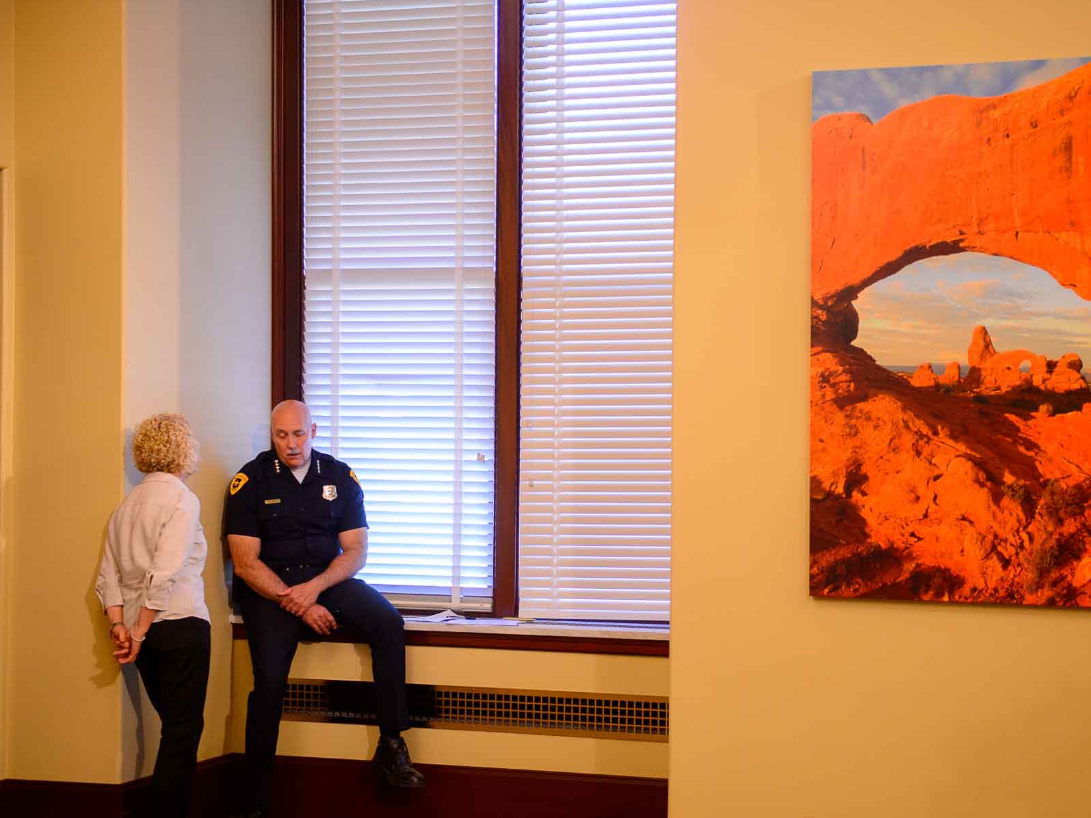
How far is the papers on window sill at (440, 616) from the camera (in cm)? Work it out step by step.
Edge pixels: (405, 619), (466, 616)
Actual size ~ 25.3 cm
Size in pixels = sqrt((466 - 405)**2 + (619 - 616)**2) = 61 px
Focal length ~ 1080 px
Depth = focal length * actual size / size in pixels = 1080 * 25.3 / 61 = 447.9 cm
